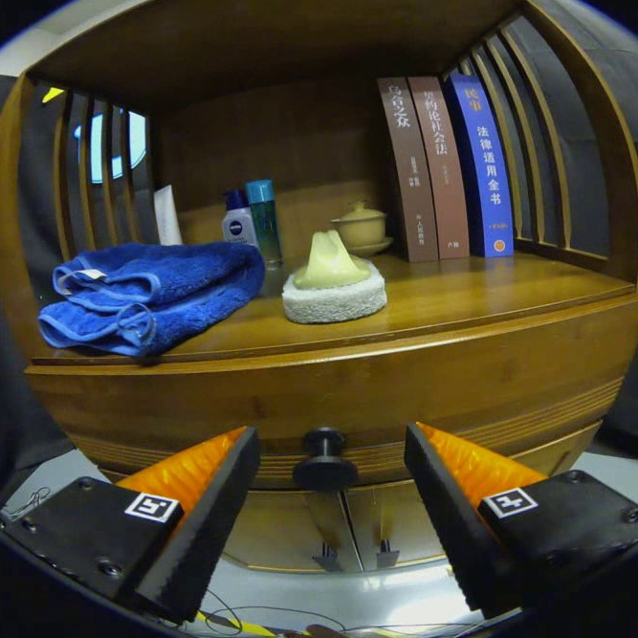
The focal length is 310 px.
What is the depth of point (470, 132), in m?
0.273
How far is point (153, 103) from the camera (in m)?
0.349
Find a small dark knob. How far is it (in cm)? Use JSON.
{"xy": [326, 464], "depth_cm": 14.2}
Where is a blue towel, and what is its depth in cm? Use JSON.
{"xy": [147, 292], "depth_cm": 19.5}
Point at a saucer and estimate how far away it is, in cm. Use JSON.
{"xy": [373, 249], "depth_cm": 40.2}
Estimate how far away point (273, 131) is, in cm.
43.1
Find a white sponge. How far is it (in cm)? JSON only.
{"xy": [347, 301], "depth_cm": 19.8}
